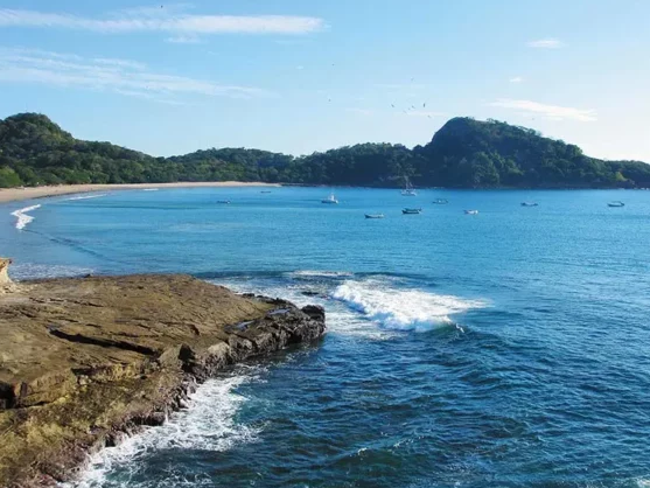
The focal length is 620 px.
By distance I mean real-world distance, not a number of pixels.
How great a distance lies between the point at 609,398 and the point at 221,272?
3351 cm

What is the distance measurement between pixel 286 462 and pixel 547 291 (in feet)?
104

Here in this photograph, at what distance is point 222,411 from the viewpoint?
2257cm

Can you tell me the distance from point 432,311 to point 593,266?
25508 millimetres

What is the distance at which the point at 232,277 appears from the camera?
161 ft

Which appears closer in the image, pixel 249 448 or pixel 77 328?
pixel 249 448

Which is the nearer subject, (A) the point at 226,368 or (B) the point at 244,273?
(A) the point at 226,368

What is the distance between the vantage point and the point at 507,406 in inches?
914

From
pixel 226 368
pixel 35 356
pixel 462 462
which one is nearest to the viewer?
pixel 462 462

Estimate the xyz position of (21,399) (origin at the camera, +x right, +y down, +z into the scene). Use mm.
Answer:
(-9792, 5036, 19855)

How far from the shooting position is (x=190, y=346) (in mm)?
27247

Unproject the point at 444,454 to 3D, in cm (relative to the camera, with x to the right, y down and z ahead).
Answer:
(372, 660, 1936)

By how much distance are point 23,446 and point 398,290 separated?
3109cm

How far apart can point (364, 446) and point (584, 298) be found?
28.0 meters

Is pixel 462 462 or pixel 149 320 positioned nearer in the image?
pixel 462 462

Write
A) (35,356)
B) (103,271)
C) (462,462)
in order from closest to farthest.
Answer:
(462,462) → (35,356) → (103,271)

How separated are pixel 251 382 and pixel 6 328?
9988 millimetres

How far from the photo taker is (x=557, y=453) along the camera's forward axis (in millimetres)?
19480

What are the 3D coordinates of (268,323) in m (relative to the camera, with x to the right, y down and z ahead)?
(-2.86, 4.09, 31.56)

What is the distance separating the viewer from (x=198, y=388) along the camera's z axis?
978 inches

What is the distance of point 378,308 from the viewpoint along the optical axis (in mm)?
38674

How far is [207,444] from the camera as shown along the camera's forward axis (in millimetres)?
19816

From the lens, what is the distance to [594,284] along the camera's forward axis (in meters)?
47.8
